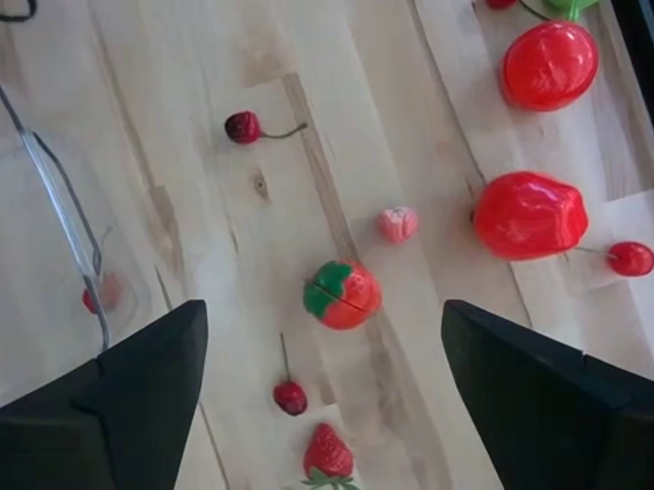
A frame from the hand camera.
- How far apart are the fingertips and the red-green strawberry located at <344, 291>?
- Roughly 15.3 cm.
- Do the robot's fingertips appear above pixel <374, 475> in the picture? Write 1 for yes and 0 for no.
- 1.
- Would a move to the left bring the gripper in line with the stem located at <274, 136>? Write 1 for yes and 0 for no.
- 1
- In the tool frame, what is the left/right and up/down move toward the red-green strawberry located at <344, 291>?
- Right: 1.8 cm, down: 6.2 cm.
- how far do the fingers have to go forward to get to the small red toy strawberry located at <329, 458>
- Roughly 11.4 cm.
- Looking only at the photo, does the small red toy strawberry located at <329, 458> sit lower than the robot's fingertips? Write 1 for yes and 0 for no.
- 1.
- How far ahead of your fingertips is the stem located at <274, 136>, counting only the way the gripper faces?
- Roughly 21.3 cm.
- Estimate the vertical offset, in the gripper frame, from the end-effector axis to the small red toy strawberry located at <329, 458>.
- Down: 16.5 cm.
